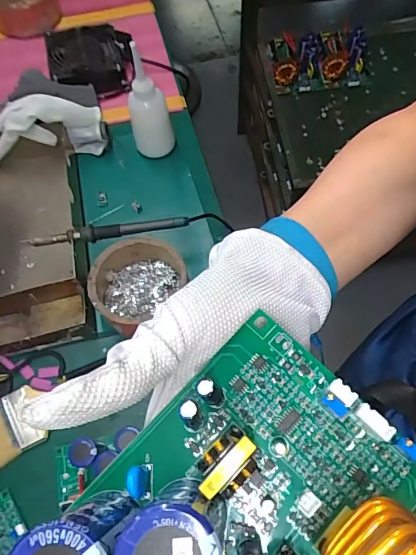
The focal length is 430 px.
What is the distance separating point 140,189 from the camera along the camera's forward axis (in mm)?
681

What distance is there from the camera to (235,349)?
17.6cm

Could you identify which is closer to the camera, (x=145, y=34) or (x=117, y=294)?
(x=117, y=294)

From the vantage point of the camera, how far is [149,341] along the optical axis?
0.504 feet

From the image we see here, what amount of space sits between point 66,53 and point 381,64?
917mm

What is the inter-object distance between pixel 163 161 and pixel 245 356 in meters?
0.581

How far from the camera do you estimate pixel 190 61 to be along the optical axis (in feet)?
6.652

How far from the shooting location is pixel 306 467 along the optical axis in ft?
0.528

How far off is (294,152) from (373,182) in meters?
0.896

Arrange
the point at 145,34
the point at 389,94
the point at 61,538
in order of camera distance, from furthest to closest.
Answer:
the point at 389,94 > the point at 145,34 > the point at 61,538

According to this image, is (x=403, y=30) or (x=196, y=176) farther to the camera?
(x=403, y=30)

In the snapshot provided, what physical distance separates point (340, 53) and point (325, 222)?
3.869 feet

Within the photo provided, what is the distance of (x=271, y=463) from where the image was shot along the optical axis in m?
0.162

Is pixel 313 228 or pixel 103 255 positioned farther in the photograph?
pixel 103 255

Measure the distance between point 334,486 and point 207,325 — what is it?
0.261 ft

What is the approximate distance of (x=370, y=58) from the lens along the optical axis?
1249 millimetres

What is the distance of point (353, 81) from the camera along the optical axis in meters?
1.229

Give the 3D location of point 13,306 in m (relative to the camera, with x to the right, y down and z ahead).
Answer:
(-0.242, 0.038, 0.544)

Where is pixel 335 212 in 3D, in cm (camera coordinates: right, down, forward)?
(7.5, -3.8, 25.0)

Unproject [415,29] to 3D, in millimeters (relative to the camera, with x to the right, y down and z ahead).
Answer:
(622, -740, 1292)

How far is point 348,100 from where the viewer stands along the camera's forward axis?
1.202 metres

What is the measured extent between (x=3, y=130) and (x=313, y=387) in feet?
2.088

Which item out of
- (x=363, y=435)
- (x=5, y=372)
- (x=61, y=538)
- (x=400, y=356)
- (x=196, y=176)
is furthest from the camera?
(x=196, y=176)
